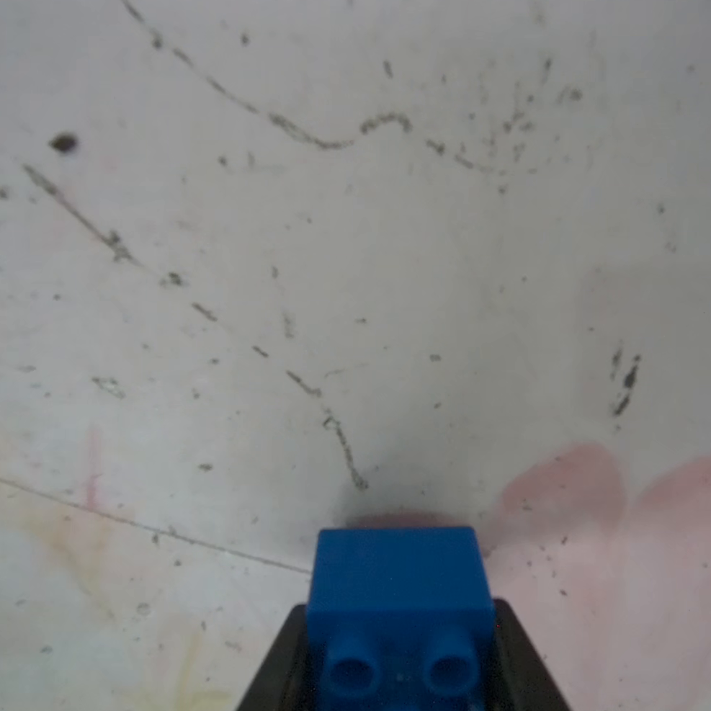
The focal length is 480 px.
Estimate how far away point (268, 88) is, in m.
0.078
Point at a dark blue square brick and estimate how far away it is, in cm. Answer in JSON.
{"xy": [401, 609], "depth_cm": 8.1}
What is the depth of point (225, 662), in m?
0.117
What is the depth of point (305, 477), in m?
0.102
